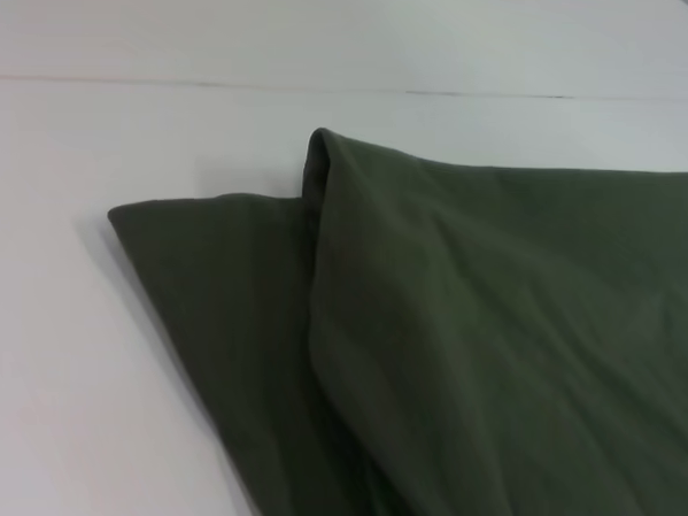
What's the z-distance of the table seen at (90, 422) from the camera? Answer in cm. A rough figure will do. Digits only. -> 22
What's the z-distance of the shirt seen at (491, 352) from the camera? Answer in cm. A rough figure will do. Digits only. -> 30
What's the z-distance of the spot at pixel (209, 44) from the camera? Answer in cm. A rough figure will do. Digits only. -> 42
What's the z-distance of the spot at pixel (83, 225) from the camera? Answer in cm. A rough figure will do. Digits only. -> 28
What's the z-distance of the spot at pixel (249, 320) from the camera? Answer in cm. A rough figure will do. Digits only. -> 27
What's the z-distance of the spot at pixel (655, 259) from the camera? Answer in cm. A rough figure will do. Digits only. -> 40
